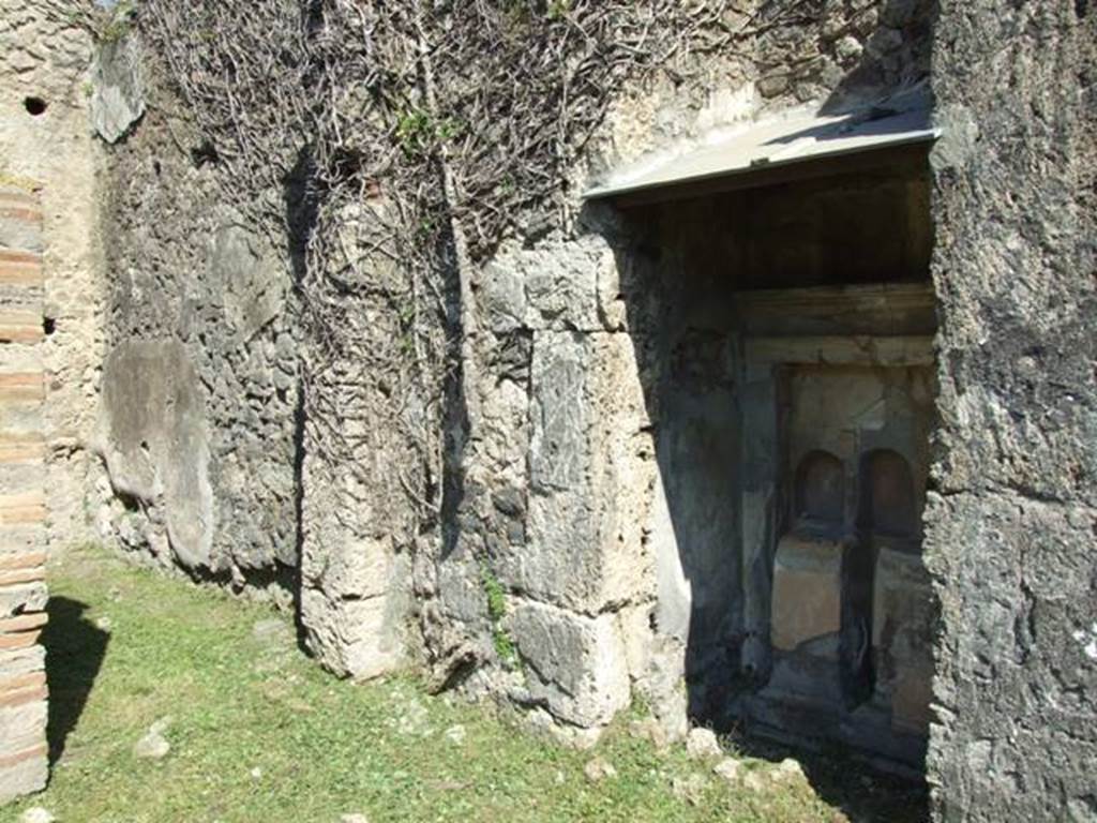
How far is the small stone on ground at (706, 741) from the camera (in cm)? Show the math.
Edges: (685, 743), (720, 743)
Physical size ≈ 14.8 cm
Size in the image = 720 − 685 = 35 px
Focal length ≈ 920 px
Distance = focal length × physical size ÷ size in the image = 920 × 14.8 ÷ 35 = 389.0 cm
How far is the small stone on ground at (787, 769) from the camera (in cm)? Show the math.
Edges: (771, 773), (806, 776)
Physical size ≈ 13.8 cm
Size in the image = √((806 − 771)² + (776 − 773)²) = 35 px
Distance = focal length × physical size ÷ size in the image = 920 × 13.8 ÷ 35 = 362.7 cm
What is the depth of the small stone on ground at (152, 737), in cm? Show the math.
Edges: (156, 720), (156, 758)
Physical size ≈ 17.4 cm
Size in the image = 758 − 720 = 38 px
Distance = focal length × physical size ÷ size in the image = 920 × 17.4 ÷ 38 = 421.3 cm
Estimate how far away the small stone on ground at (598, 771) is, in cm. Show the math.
Edges: (583, 769), (616, 769)
Physical size ≈ 13.3 cm
Size in the image = 616 − 583 = 33 px
Distance = focal length × physical size ÷ size in the image = 920 × 13.3 ÷ 33 = 370.8 cm
